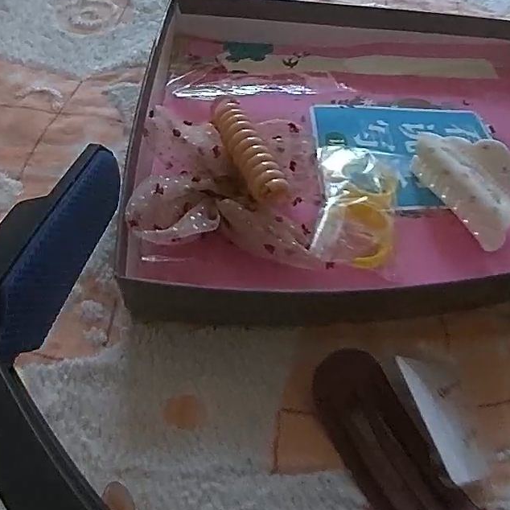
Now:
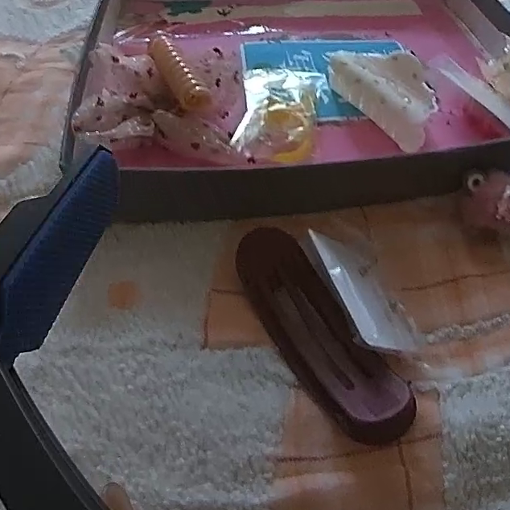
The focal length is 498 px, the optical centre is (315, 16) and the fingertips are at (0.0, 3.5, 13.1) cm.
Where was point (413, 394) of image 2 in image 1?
out of view
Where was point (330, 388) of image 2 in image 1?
out of view
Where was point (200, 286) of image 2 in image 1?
[270, 405]
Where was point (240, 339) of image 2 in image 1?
[312, 463]
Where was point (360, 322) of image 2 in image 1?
[444, 453]
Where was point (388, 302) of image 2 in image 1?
[469, 428]
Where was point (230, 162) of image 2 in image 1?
[307, 267]
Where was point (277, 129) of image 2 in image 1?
[360, 229]
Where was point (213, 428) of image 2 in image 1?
out of view
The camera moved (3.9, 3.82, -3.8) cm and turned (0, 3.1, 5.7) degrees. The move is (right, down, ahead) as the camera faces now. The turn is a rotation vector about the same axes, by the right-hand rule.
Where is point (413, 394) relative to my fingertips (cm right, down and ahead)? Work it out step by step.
Match in image 1: out of view, so can't triangulate
Estimated depth: about 13.8 cm
Right of the camera: about 3.5 cm
Down from the camera: about 13.6 cm
From the fingertips = (right, down, depth) - fingertips = (3.5, 13.6, 13.8) - (0.0, 3.5, 13.1) = (3.5, 10.1, 0.7) cm
Is that point where the fingertips would close? no
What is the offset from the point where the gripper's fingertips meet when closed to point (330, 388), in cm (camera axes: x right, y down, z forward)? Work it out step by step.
Match in image 1: out of view, so can't triangulate
Estimated depth: about 14.4 cm
Right of the camera: about 0.5 cm
Down from the camera: about 13.6 cm
From the fingertips = (right, down, depth) - fingertips = (0.5, 13.6, 14.4) - (0.0, 3.5, 13.1) = (0.5, 10.1, 1.3) cm
Is that point where the fingertips would close? no
